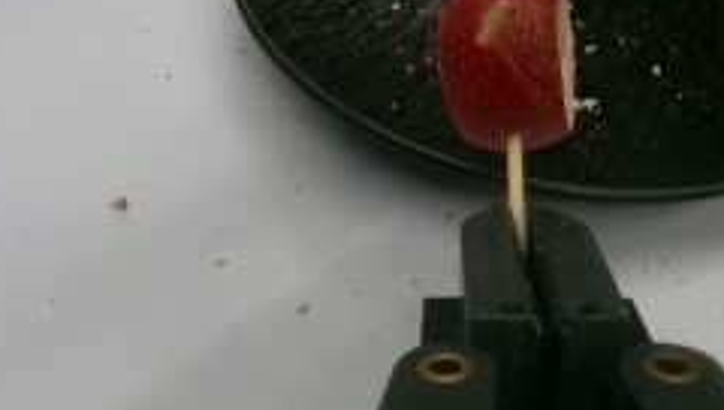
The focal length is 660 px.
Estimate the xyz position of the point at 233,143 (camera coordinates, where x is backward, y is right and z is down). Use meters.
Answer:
(-0.187, -0.034, -0.017)

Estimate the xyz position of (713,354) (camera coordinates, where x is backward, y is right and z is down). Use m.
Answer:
(-0.144, 0.083, 0.035)

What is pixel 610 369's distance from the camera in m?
0.07

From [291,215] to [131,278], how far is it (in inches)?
1.58

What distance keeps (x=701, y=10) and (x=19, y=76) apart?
214 mm

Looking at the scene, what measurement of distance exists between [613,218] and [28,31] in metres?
0.18

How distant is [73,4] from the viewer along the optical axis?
0.738 ft

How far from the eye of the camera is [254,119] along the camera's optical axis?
0.634 feet

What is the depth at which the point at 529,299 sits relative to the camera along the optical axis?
7.9 cm

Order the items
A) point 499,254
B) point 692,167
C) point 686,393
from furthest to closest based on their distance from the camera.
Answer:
1. point 692,167
2. point 499,254
3. point 686,393

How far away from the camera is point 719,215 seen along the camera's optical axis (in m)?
0.17

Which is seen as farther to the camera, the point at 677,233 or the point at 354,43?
the point at 354,43

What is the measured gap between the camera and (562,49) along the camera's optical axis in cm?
8.9

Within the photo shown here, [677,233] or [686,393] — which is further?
[677,233]

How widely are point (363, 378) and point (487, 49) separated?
3.31 inches

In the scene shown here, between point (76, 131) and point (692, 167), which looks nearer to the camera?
point (692, 167)

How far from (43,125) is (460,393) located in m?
0.16

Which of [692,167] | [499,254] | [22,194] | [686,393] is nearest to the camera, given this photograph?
[686,393]

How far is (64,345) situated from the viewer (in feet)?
0.50

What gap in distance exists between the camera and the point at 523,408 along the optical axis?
75 mm

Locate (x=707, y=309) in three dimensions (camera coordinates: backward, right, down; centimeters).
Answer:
(-15.2, 8.6, 2.6)

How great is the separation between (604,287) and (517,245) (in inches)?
0.68

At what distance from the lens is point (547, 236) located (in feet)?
0.30
